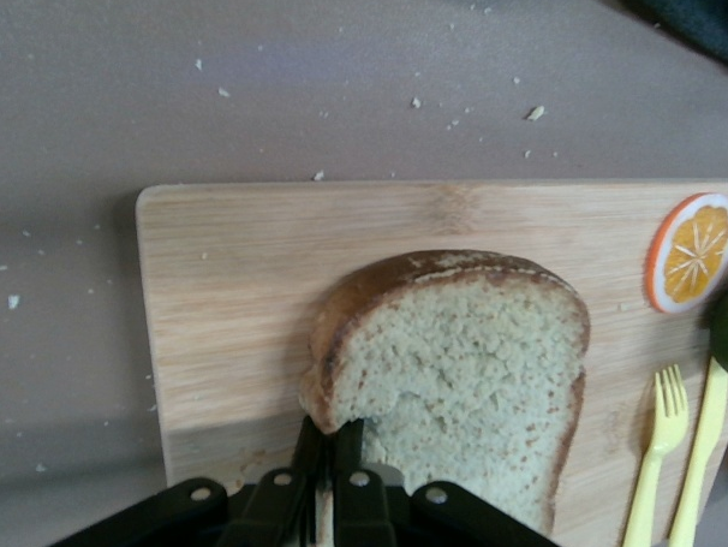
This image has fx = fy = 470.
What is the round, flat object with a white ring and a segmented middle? An orange slice
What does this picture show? A black gripper is at the edge of a slice of bread on a wooden board, with a yellow fork and an orange slice off to the right and crumbs scattered on the table.
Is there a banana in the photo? No, there isn't.
How much distance lies between the yellow plastic fork @ (x=654, y=468) and the point @ (x=703, y=455), point to point? I need it in cm. Roughly 4.7 cm.
